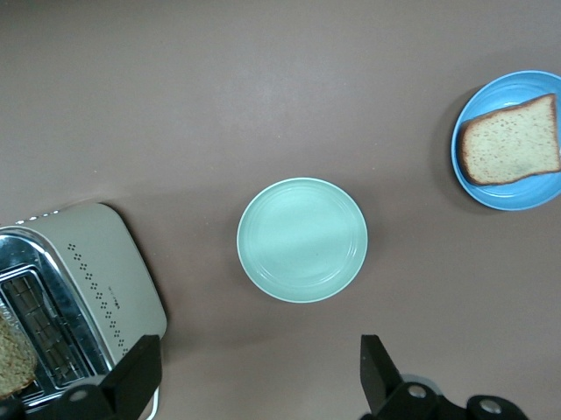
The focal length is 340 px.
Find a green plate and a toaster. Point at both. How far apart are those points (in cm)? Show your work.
Green plate: at (301, 240), depth ≈ 53.2 cm
Toaster: at (96, 263), depth ≈ 42.3 cm
Difference in the image plane ≈ 26.4 cm
Depth difference = 53.2 − 42.3 = 10.9 cm
Total distance = √(difference in the image plane² + depth difference²) = √(26.4² + 10.9²) = 28.6 cm
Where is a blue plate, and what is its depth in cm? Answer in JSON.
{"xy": [503, 192], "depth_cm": 51.1}
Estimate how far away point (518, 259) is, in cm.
54.0
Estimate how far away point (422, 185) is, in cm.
51.8
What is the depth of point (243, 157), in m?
0.51
